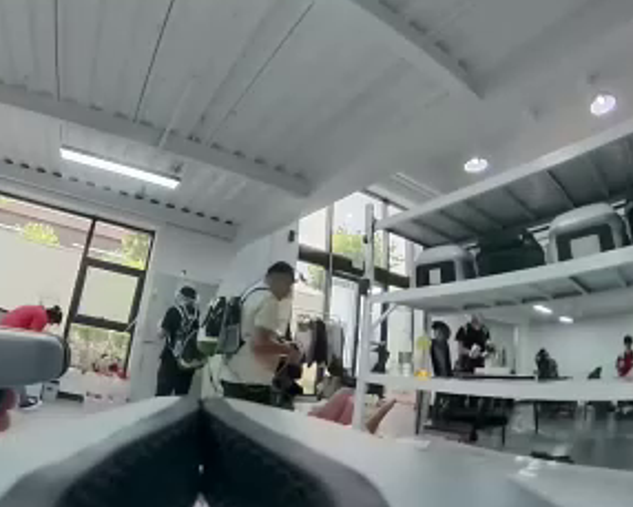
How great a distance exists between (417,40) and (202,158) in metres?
2.266

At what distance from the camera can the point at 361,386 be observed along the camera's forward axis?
1955 millimetres

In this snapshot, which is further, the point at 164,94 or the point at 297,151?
the point at 297,151

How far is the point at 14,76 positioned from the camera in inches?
77.35

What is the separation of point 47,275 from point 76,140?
2214 millimetres

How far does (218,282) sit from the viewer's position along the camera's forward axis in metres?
5.331

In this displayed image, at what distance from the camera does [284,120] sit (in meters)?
2.939

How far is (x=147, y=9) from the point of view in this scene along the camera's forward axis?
170.7cm

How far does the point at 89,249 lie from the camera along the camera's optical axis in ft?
13.924

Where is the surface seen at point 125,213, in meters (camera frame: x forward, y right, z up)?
(4.595, -2.964, 0.622)

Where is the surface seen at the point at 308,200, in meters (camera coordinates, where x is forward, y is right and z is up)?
(4.090, -0.080, 0.642)

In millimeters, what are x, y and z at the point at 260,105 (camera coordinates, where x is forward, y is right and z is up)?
(2730, -439, 1294)

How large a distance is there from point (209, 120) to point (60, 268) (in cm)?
333.7

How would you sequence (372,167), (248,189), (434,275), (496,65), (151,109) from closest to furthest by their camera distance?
1. (434,275)
2. (496,65)
3. (151,109)
4. (372,167)
5. (248,189)

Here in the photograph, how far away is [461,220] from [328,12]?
4.986 ft

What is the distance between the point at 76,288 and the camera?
4.054 meters

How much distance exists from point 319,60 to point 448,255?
1.595 metres

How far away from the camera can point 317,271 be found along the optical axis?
712.2cm

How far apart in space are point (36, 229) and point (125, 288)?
169.9 centimetres

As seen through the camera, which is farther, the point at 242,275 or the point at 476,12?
the point at 242,275

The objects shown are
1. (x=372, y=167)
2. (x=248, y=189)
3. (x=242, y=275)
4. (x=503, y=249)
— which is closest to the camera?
(x=503, y=249)

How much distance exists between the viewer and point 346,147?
3.341 metres

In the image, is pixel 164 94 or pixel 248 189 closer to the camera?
pixel 164 94
